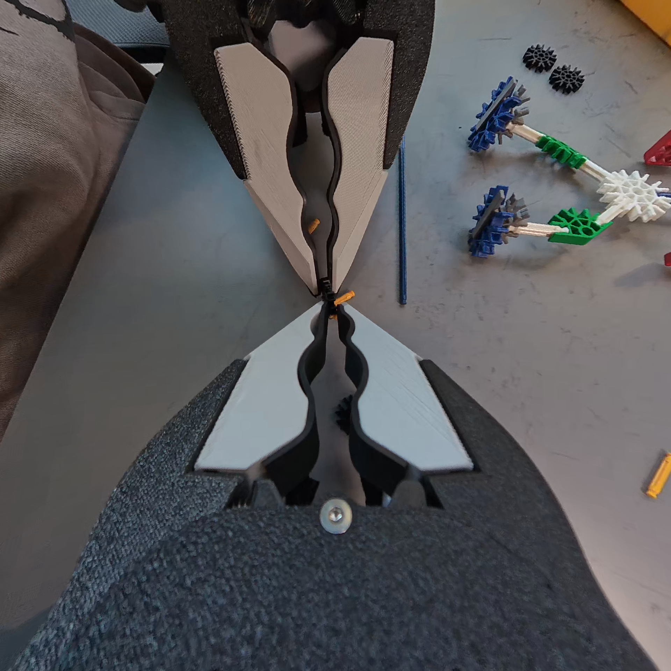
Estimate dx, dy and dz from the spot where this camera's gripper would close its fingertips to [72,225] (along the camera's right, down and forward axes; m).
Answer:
(-0.168, -0.056, 0.027)

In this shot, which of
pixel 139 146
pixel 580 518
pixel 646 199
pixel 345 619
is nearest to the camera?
pixel 345 619

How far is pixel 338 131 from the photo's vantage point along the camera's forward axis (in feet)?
0.37

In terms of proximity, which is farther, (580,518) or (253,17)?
(580,518)

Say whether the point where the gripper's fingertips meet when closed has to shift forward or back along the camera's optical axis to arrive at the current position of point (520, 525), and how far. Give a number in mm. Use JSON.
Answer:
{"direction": "back", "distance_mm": 98}

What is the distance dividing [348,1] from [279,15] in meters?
0.03

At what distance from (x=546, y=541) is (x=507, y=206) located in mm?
152

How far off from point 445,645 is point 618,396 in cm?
18.5

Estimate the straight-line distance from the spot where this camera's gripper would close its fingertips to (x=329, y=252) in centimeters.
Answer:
3.0

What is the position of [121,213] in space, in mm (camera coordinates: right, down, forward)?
(-141, -80, 185)

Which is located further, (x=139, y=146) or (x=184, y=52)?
(x=139, y=146)

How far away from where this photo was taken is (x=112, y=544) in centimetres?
5.1

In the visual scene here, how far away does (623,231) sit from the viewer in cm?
18.0

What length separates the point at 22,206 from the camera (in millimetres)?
150

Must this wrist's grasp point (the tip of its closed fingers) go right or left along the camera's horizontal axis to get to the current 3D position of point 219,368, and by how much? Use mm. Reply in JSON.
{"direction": "left", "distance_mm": 67}

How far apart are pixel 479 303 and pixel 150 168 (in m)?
0.23

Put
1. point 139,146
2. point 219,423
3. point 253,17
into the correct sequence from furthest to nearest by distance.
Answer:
point 139,146, point 253,17, point 219,423

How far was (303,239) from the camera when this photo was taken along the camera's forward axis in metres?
0.13

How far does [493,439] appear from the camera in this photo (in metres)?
0.07

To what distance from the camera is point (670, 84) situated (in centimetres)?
20.7

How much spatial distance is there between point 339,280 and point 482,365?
0.311ft

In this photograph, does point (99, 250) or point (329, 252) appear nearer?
point (329, 252)

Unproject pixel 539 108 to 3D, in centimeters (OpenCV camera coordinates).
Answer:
(14.7, -16.4, 20.3)

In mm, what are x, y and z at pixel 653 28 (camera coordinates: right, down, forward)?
(244, -236, 216)

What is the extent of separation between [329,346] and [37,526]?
0.571ft

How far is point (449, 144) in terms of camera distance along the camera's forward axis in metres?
0.20

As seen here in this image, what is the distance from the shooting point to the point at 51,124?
15.0 cm
